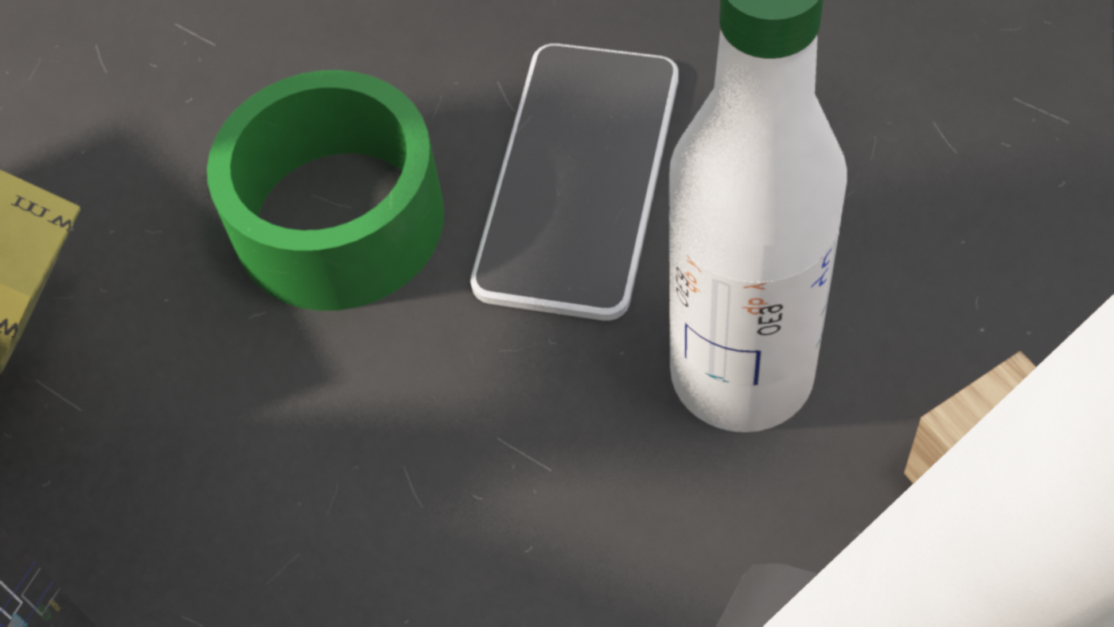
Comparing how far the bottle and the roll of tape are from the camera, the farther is the roll of tape.
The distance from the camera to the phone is 68.1 centimeters.
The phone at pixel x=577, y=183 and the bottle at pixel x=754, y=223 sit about 19.4 centimeters from each other.
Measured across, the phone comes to 7.0 centimeters.
